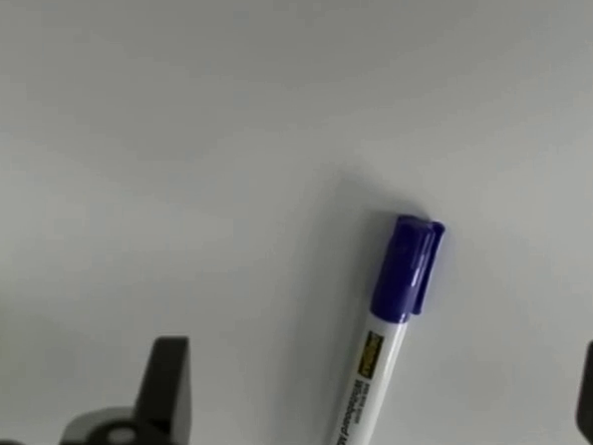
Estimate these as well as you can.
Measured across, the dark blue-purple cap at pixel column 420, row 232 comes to 0.018 meters.
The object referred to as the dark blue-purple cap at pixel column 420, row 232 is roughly 0.039 meters long.
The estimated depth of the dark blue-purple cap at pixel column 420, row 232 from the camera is 0.257 meters.
